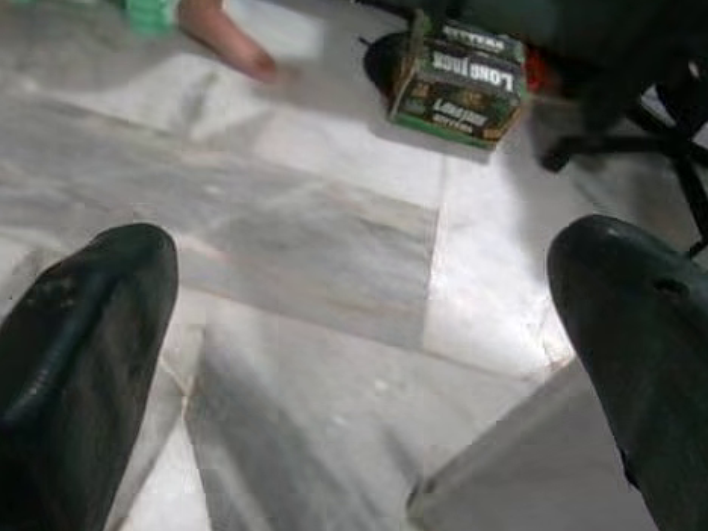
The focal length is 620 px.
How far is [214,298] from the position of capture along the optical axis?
0.870 metres

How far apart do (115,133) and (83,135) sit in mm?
50

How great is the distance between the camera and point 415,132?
119.1 cm

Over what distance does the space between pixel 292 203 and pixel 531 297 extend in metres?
0.420

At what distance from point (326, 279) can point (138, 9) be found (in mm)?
669

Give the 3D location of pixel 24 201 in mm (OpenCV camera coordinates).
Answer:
(-487, -94, 885)

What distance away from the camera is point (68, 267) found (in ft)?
0.255

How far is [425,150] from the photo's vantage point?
1168mm

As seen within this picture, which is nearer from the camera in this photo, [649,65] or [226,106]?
[649,65]

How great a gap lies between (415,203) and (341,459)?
47.4 centimetres

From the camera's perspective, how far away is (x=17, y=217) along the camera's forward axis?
0.868m

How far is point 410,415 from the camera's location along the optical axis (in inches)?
33.23

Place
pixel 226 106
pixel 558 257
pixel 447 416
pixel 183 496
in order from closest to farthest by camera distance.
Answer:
pixel 558 257 → pixel 183 496 → pixel 447 416 → pixel 226 106

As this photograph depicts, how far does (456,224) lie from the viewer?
1.072 m

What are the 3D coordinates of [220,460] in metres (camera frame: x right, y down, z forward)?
(-0.161, 0.233, 0.746)

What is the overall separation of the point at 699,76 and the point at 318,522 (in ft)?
2.614

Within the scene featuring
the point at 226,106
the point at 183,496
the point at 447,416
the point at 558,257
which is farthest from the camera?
the point at 226,106

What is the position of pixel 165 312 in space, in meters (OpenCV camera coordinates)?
(-0.030, 0.007, 0.096)

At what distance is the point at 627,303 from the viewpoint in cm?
8.0

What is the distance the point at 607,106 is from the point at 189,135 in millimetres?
709

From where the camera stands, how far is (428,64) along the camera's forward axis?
3.567 feet

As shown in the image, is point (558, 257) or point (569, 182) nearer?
point (558, 257)

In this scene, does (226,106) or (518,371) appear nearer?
(518,371)
